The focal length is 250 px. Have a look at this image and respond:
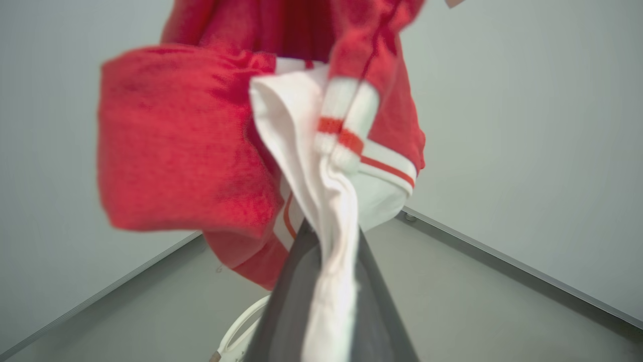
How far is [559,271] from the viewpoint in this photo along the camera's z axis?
19.39 inches

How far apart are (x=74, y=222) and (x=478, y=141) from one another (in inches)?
29.16

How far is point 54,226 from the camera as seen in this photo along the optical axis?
1.213 feet

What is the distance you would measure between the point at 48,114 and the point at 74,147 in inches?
2.14

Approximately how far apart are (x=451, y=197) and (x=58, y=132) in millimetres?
730

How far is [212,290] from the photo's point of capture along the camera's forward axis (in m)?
0.567

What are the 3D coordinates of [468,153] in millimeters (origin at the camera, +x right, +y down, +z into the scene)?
(305, -57, 505)

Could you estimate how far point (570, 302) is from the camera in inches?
21.37

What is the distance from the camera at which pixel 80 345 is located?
0.463 m

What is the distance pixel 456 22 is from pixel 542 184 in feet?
1.098

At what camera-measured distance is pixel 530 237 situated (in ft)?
1.643

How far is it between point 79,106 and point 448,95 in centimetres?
61.8

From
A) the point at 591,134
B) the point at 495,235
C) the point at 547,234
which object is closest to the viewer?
the point at 591,134

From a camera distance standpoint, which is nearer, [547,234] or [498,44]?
[498,44]

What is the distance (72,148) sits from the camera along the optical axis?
0.351m

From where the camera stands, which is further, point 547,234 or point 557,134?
point 547,234

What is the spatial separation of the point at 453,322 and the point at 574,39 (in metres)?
0.545

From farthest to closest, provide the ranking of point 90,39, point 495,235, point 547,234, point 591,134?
point 495,235 → point 547,234 → point 591,134 → point 90,39

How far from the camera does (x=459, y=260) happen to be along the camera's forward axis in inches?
25.16

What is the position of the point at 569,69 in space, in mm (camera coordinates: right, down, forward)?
(377, -169, 354)

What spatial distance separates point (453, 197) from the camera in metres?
0.572

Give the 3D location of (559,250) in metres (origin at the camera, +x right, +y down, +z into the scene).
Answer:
(0.479, 0.140, 0.476)

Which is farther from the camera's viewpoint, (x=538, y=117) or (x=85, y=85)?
(x=538, y=117)
